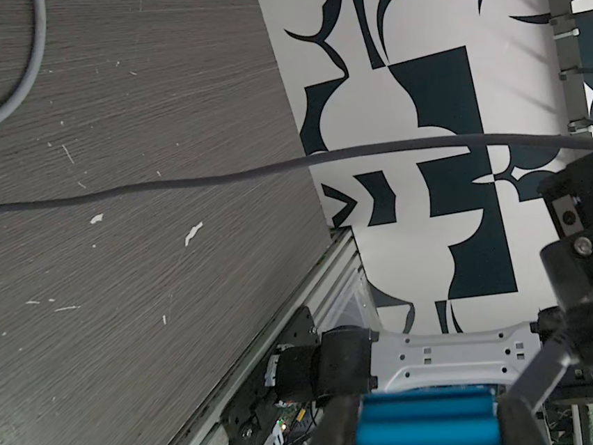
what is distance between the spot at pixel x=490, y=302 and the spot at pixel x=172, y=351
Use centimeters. Roughly 57.3 centimeters
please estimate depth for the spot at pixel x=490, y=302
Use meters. Roughly 0.844 meters
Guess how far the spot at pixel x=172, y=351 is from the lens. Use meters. Roughly 0.535 meters
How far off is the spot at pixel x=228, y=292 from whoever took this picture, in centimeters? Roughly 61.4 centimeters
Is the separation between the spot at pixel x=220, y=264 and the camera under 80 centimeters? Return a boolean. True
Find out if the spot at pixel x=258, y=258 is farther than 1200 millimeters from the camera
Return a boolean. False
